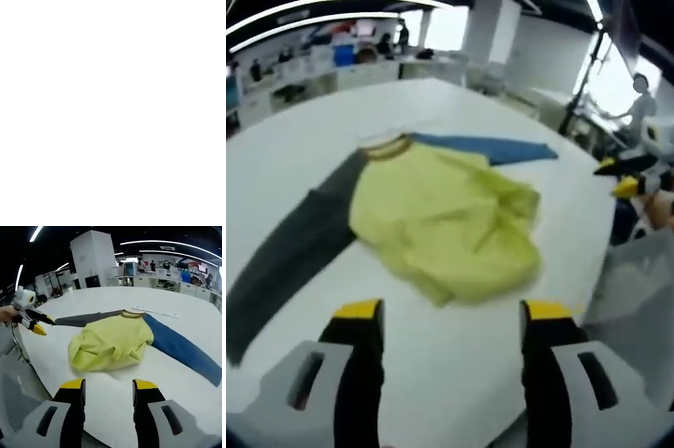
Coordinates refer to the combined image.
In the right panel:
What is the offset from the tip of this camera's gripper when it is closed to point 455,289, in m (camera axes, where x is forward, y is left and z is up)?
(0.099, -0.009, -0.031)

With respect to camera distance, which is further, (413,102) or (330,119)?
(413,102)

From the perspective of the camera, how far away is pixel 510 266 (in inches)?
9.59

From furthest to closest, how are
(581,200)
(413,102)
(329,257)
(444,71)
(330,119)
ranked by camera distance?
(444,71), (413,102), (330,119), (581,200), (329,257)

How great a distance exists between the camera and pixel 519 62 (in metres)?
3.380

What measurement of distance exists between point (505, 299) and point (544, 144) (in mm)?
564

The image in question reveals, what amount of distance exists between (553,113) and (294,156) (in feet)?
7.997

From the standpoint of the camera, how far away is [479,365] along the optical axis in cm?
18.1

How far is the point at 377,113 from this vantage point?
0.534 meters

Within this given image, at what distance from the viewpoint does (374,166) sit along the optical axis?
1.170 ft

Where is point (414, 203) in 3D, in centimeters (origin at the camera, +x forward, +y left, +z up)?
(31.1, 5.7, 3.3)

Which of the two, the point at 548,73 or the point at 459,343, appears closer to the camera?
the point at 459,343

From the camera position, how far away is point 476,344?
0.648ft

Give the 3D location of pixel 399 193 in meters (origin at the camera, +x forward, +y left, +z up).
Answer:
(0.321, 0.083, 0.052)

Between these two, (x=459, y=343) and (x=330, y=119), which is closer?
(x=459, y=343)

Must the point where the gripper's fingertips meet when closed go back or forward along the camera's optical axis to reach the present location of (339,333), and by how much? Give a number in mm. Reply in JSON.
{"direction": "back", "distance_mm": 59}

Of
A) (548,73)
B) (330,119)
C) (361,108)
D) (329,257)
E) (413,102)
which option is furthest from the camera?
(548,73)

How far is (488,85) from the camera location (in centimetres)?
275.7

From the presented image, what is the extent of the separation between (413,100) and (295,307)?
2.494 feet

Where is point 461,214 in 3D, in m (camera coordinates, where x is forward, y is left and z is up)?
(0.310, -0.017, 0.015)

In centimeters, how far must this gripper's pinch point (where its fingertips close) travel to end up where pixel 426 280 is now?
10.8

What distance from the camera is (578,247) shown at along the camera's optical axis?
0.318m

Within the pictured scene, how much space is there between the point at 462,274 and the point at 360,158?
308 millimetres

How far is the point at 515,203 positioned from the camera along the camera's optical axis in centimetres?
32.1

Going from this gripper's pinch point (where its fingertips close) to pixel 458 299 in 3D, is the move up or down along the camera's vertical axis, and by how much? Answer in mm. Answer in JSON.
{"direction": "down", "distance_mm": 44}

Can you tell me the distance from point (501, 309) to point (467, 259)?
0.081 metres

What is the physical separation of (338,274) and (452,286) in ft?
0.477
